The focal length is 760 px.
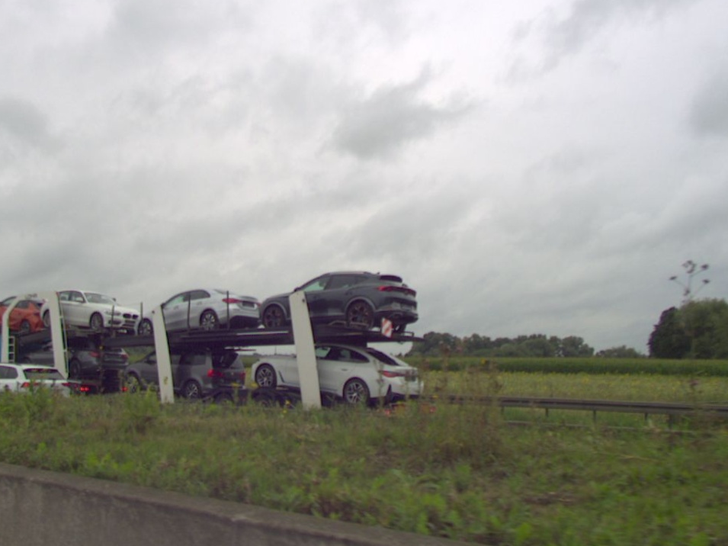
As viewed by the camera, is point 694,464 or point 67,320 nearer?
point 694,464

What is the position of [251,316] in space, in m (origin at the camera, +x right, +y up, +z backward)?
(-3.08, -1.16, -20.67)

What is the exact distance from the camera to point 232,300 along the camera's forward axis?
21.1 meters

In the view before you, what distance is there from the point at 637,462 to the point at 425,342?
615 inches

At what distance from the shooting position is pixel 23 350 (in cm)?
2615

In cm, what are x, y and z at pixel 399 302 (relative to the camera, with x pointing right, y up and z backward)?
(79, -69, -1821)

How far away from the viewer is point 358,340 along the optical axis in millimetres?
20608

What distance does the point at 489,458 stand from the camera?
4039mm

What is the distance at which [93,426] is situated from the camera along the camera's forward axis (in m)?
5.65

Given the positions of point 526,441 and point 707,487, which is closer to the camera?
point 707,487

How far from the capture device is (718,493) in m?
3.21

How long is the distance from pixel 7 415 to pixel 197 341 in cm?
1464

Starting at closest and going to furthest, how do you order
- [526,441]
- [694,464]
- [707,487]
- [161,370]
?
[707,487] → [694,464] → [526,441] → [161,370]

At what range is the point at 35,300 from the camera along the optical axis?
997 inches

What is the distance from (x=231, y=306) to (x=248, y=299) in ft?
1.74

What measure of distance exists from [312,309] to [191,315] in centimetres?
477

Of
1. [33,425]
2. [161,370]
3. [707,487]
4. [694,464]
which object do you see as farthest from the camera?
[161,370]

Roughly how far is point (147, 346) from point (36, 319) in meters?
6.28

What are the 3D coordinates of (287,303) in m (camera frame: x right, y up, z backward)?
(-2.04, -0.76, -19.96)

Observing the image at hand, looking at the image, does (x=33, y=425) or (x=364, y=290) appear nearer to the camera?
(x=33, y=425)

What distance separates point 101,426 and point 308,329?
1339cm

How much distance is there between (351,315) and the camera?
18696 mm

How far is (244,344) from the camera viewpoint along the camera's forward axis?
22.9 m
